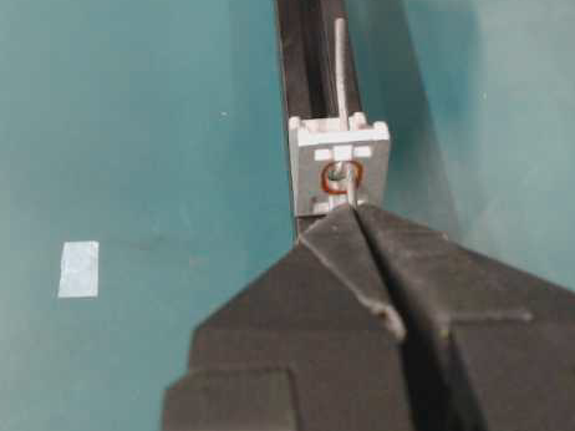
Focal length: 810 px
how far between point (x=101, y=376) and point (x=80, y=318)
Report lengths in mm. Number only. 18
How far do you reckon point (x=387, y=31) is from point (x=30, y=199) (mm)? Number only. 130
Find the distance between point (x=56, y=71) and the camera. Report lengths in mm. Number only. 266
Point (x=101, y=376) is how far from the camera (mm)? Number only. 206
